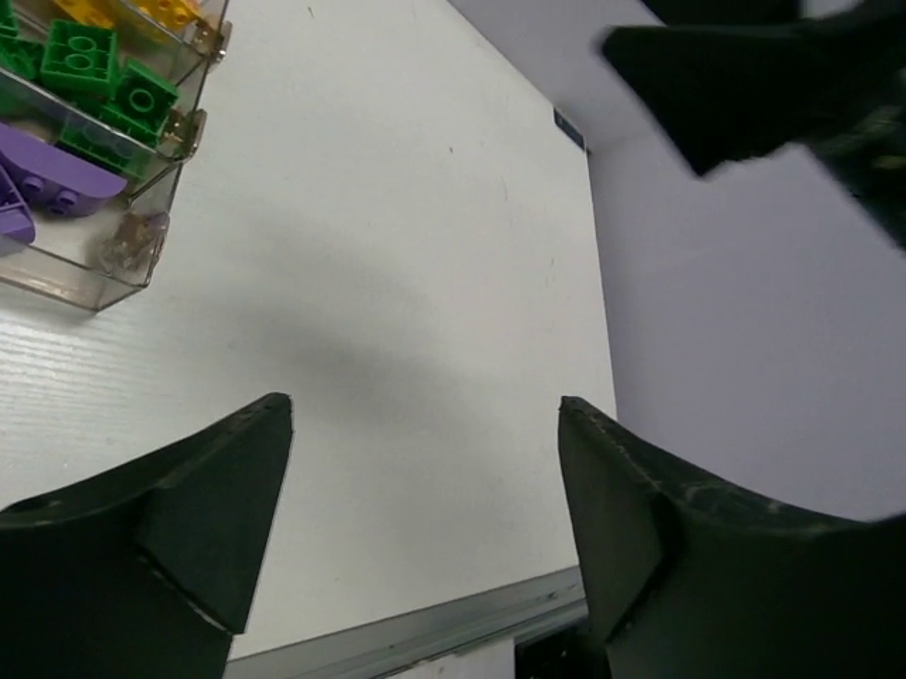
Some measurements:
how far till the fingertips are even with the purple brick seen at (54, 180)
0.166 metres forward.
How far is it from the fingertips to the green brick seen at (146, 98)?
I estimate 0.315 metres.
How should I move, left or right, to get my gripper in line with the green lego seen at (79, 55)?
Pretty sure it's left.
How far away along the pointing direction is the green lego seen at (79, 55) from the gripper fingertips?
Roughly 0.236 metres ahead of the tips.
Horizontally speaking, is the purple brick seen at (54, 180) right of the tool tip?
No.
